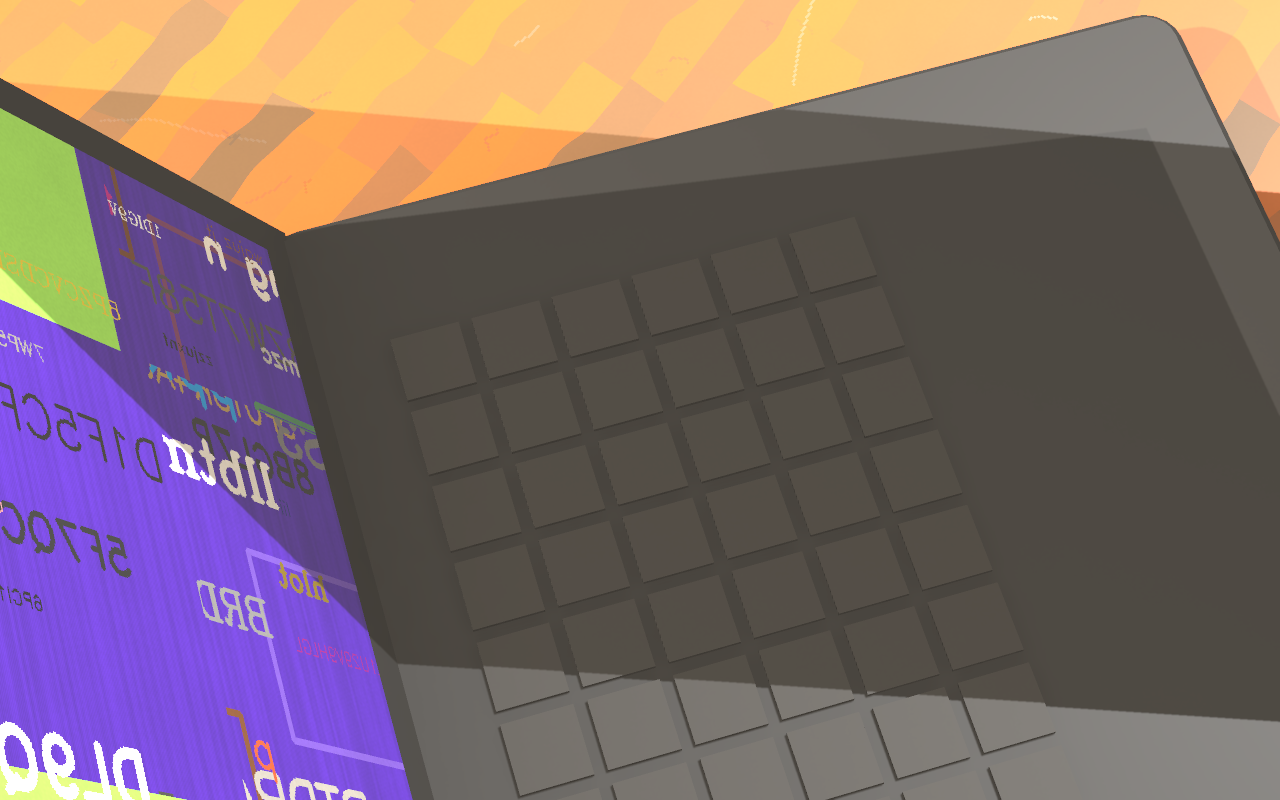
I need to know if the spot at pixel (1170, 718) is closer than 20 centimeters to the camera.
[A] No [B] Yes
[A]
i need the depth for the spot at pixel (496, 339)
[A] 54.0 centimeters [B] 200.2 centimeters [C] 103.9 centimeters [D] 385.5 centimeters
[A]
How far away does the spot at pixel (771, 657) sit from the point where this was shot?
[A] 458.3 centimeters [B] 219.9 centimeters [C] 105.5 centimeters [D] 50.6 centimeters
[D]
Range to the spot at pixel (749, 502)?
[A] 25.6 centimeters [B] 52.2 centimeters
[B]
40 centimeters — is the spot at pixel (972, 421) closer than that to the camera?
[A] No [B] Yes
[A]
